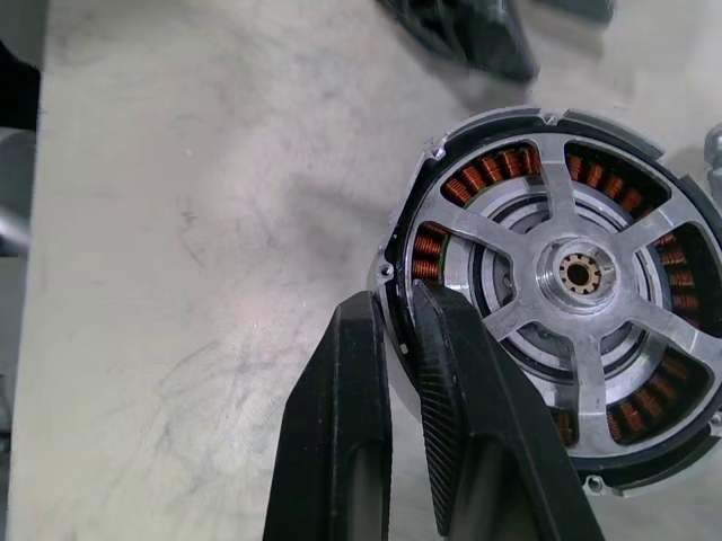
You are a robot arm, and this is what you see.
Need depth of the spot at (80, 508) from the camera. No need to be exact.
Close to 15 cm.
How far is the spot at (455, 373) away from the spot at (463, 264)? No need to be exact.
About 5 cm apart.
Which one is closer to the lens, the spot at (220, 482) or the spot at (247, 20), in this image?
The spot at (220, 482) is closer.
The spot at (375, 41) vs the spot at (455, 373): is the first one nearer the camera?
no
